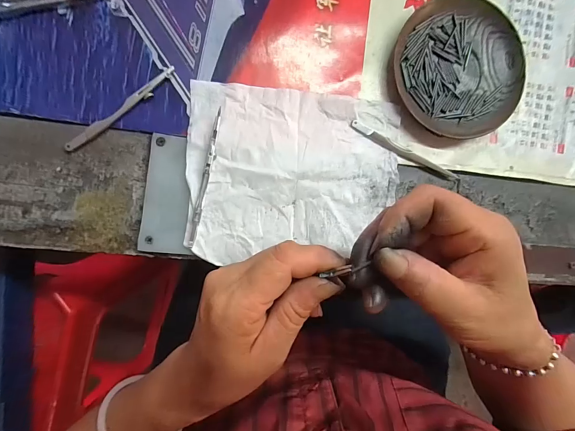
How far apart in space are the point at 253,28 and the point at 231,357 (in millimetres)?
247

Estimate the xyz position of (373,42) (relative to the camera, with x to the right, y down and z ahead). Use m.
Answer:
(0.075, -0.149, 0.270)

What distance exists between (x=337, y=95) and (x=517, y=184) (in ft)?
0.62

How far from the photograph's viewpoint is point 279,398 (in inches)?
10.44

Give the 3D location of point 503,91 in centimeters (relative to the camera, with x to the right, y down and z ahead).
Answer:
(19.3, -11.1, 27.1)

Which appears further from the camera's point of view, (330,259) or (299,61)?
(299,61)

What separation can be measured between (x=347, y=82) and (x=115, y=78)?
18.6cm

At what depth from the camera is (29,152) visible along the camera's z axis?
0.26 meters

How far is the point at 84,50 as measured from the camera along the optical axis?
0.838 ft

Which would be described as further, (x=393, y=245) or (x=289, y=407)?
(x=289, y=407)

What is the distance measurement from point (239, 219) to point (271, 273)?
0.347 feet

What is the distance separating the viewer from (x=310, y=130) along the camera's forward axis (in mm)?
265

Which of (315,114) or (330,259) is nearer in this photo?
(330,259)

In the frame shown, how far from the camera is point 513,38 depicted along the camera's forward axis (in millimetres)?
267

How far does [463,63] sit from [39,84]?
0.35 metres

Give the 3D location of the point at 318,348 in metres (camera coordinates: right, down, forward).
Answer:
(0.036, 0.148, 0.349)

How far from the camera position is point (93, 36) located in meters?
0.26

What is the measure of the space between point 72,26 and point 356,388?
381mm

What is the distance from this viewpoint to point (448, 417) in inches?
9.35

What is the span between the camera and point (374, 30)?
269 mm

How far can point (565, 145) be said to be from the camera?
28.7 cm
